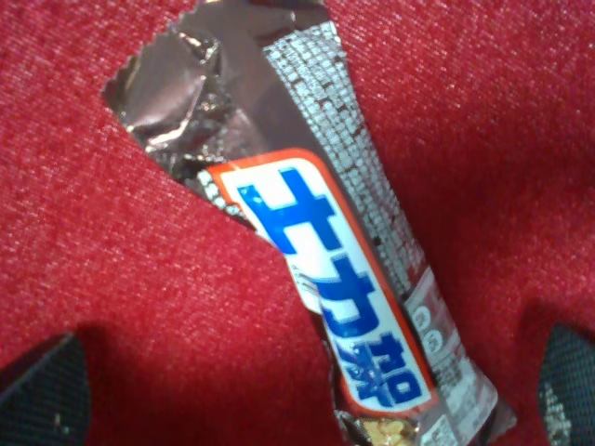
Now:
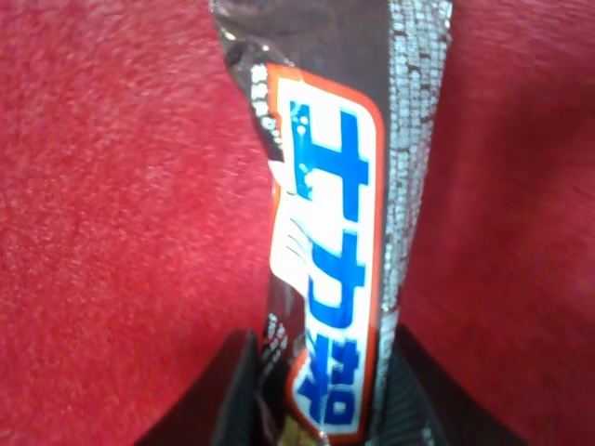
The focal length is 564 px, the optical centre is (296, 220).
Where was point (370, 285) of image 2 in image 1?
moved
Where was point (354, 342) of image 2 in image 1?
moved
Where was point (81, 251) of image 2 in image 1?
[55, 270]
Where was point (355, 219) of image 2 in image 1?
moved
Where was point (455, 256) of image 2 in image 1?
[521, 319]
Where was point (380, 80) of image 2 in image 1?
moved
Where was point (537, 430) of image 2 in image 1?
out of view
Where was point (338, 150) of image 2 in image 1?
moved
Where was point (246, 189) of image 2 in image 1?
hidden
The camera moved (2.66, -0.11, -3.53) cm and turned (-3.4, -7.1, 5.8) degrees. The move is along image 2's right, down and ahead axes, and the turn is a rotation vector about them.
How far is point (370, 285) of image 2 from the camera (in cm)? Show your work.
Match in image 1: it moved, so can't triangulate
Depth by eye ≈ 8.7 cm
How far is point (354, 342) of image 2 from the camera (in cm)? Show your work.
Match in image 1: it moved, so can't triangulate
Depth by eye ≈ 8.9 cm
